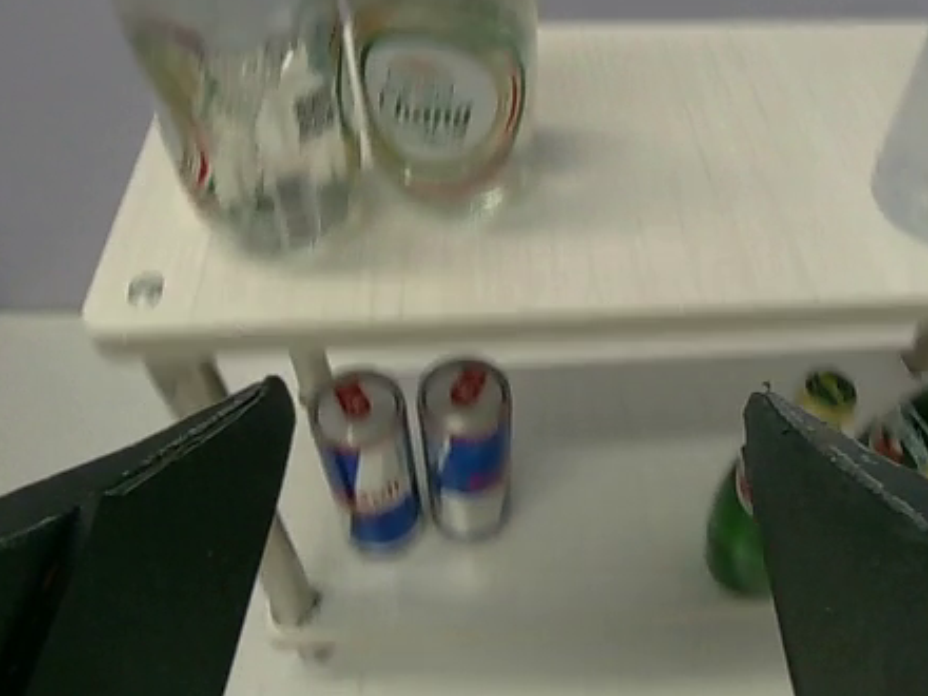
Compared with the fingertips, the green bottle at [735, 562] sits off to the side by 11.4 cm to the right.
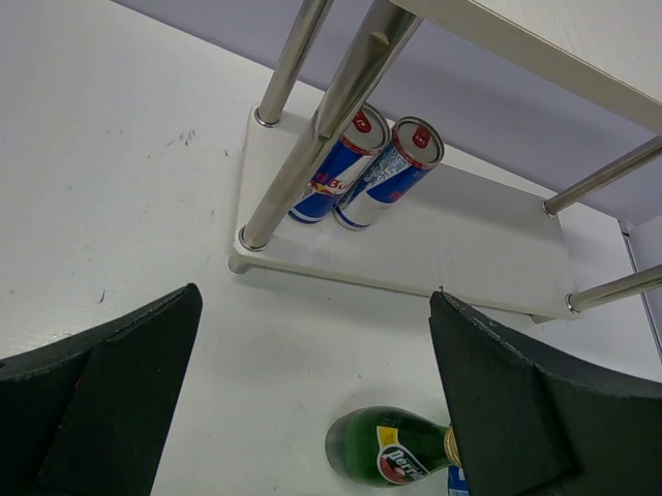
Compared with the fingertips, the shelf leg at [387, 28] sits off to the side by 3.2 cm to the right.
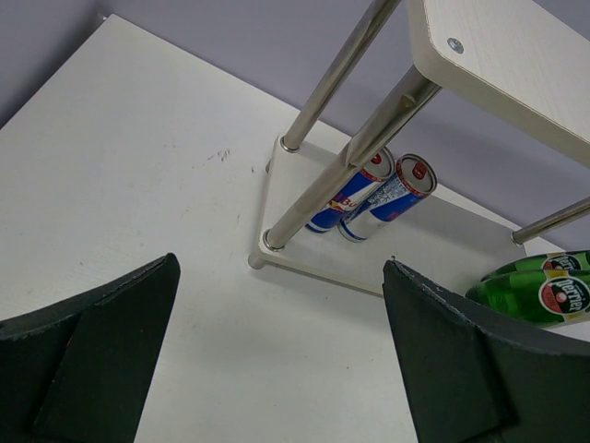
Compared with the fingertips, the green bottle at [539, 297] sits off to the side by 31.1 cm to the right.
